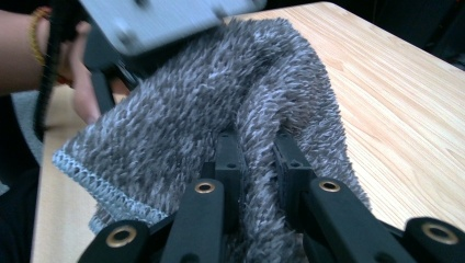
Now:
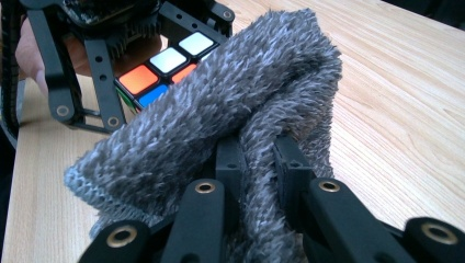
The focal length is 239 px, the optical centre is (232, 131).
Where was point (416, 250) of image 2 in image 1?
on the gripper
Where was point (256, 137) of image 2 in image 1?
moved
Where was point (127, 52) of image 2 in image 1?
hidden
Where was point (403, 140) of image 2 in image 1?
[408, 176]
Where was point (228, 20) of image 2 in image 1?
hidden
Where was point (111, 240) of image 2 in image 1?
on the gripper
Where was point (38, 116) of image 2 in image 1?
[63, 122]
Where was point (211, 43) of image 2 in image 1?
hidden
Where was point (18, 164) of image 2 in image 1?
[45, 167]
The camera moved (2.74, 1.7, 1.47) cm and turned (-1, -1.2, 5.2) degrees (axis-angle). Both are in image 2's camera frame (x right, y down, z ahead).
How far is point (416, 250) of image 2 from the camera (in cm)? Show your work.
In image 1: it moves with the camera, so can't triangulate
Depth by eye ≈ 5.2 cm
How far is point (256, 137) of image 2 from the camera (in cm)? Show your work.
In image 1: it moved, so can't triangulate
Depth by eye ≈ 8.8 cm
